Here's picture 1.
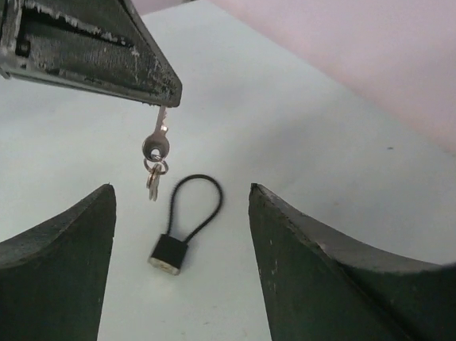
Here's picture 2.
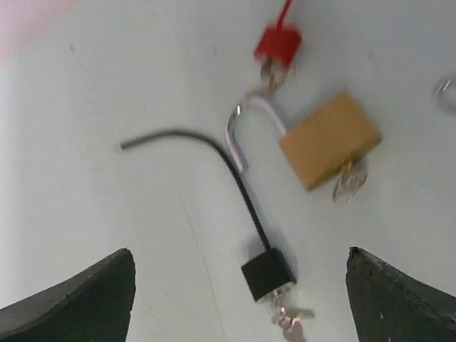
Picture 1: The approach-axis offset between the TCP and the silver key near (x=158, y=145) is 3 cm.
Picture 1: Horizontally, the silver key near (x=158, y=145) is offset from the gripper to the left.
